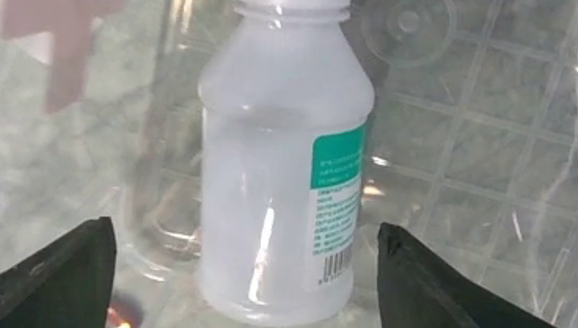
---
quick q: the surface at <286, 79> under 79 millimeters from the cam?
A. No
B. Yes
A.
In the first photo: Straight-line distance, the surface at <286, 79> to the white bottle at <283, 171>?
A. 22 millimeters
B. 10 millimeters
A.
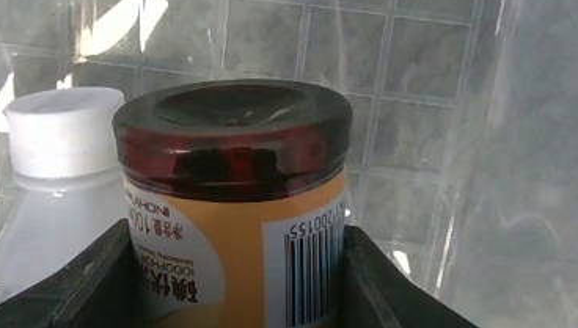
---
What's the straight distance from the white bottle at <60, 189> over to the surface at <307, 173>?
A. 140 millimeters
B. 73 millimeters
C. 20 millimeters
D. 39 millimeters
B.
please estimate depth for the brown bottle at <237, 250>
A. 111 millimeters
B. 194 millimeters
A.
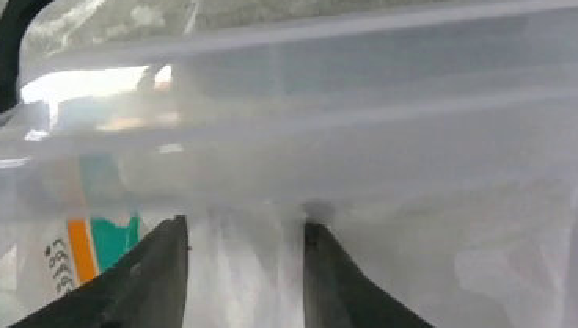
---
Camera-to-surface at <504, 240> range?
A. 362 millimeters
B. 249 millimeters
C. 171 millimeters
C.
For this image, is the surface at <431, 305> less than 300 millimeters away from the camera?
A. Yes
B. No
A.
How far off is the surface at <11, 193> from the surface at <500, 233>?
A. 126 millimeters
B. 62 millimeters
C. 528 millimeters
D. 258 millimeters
A.
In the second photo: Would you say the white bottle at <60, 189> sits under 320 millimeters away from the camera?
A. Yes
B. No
A.
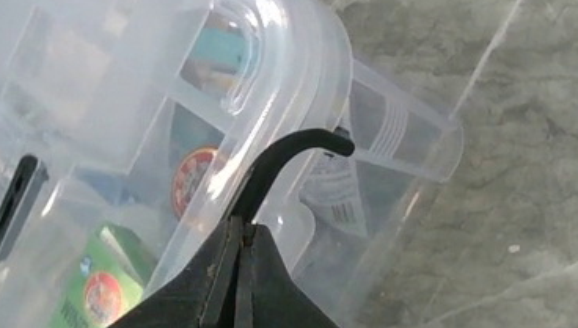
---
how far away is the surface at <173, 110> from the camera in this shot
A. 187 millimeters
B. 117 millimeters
A.
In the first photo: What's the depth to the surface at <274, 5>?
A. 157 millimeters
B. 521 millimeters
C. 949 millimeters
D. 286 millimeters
A.
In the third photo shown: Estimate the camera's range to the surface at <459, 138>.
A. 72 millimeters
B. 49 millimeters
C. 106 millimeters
A.
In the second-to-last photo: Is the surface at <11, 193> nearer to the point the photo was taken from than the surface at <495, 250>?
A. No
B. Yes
B.
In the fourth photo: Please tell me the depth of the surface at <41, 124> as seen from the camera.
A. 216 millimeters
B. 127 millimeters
A.
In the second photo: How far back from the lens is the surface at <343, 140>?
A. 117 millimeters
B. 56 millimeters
A.
